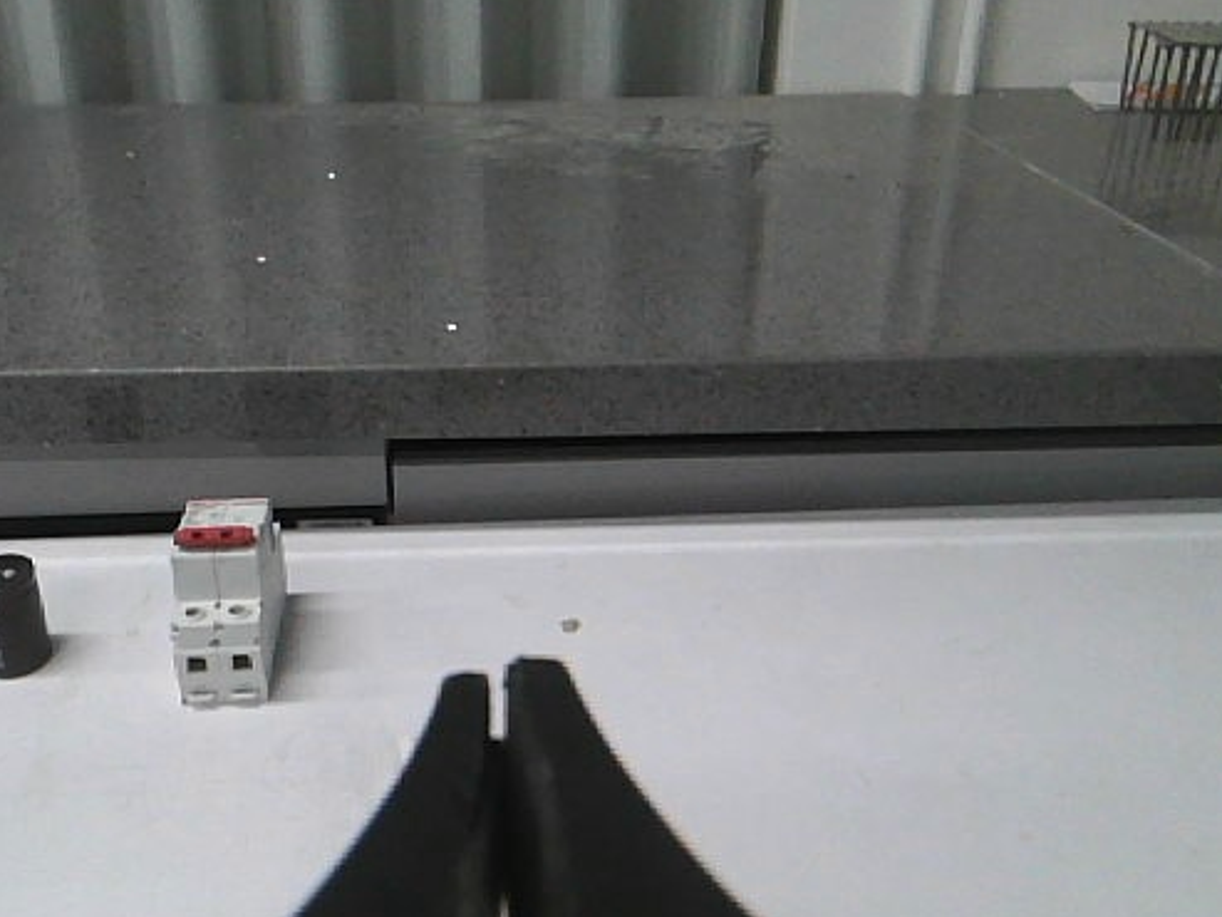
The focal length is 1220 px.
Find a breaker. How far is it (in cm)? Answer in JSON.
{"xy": [231, 581], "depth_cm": 49.5}
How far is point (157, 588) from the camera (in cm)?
58.1
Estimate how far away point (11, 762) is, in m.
0.478
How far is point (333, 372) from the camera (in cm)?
57.3
